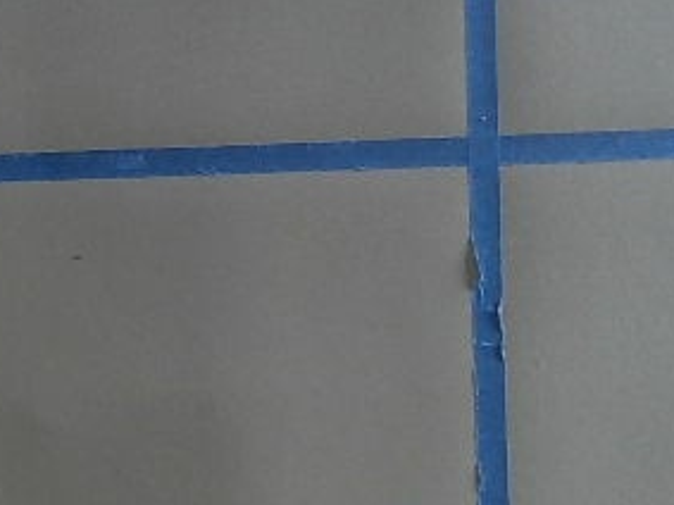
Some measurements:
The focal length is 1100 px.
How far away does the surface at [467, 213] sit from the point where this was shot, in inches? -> 15.1 in
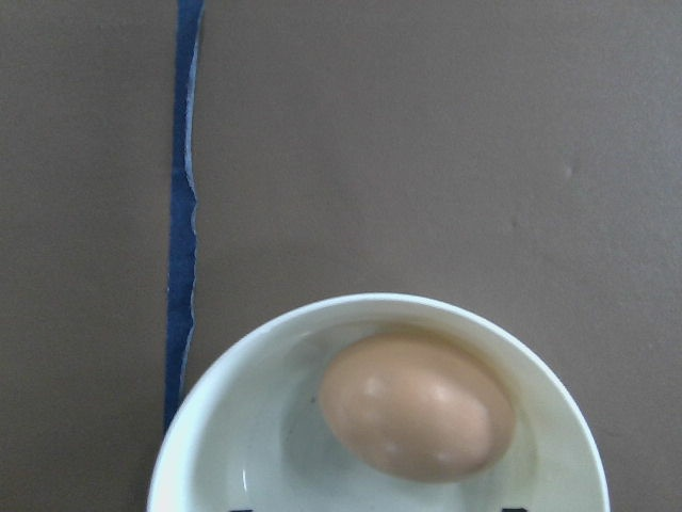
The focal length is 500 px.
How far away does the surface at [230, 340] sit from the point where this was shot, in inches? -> 7.1 in
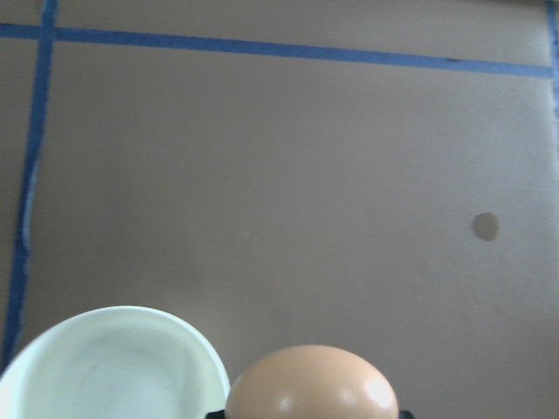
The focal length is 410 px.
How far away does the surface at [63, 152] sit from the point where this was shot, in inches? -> 10.5 in
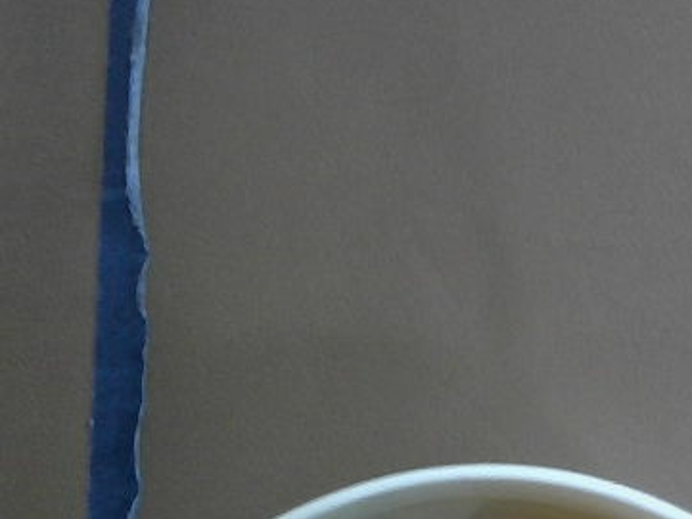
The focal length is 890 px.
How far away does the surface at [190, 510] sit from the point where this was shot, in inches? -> 6.8 in
